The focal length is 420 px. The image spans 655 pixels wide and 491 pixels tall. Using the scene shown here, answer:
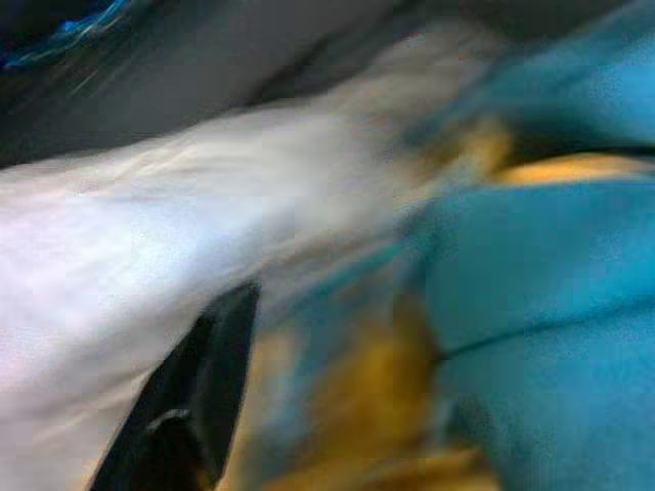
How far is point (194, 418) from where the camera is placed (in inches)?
2.95

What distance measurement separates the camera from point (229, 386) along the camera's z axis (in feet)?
0.29

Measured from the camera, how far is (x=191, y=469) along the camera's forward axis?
0.07 metres

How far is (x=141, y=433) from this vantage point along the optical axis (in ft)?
0.22

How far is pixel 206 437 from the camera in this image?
0.08 meters

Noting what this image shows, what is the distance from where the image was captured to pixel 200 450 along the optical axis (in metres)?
0.08
